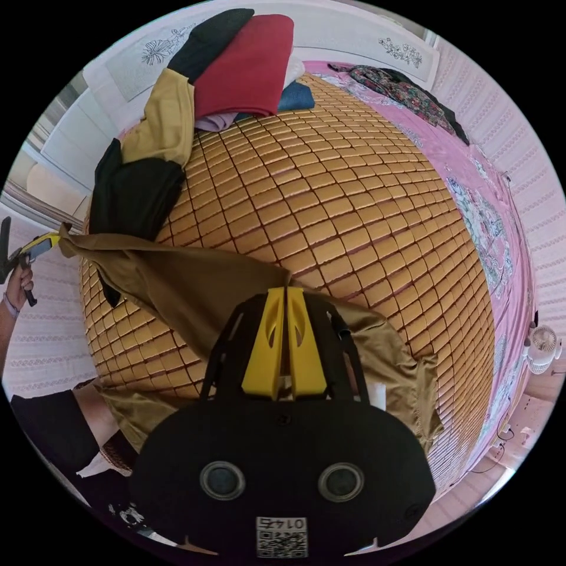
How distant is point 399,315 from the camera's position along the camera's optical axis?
0.602ft

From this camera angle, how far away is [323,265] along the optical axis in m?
0.189

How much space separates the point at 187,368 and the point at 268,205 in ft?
0.758

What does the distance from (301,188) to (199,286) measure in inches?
7.09

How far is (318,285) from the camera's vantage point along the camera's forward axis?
187mm

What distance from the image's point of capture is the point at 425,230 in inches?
7.74

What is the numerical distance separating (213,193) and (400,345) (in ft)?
1.067

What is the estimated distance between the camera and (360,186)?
199 millimetres

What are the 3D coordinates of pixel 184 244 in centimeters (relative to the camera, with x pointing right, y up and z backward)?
(-13.2, 5.7, -19.1)

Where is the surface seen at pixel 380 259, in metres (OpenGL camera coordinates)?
(0.124, 0.037, -0.192)

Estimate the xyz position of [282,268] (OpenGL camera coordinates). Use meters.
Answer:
(-0.002, 0.022, -0.183)

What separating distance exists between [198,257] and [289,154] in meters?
0.202

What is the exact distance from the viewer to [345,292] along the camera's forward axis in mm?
186

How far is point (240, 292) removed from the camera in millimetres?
180

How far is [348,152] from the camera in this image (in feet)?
0.679

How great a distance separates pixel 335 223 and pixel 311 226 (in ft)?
0.102

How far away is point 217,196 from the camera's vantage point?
0.200 meters

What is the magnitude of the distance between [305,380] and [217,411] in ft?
0.116
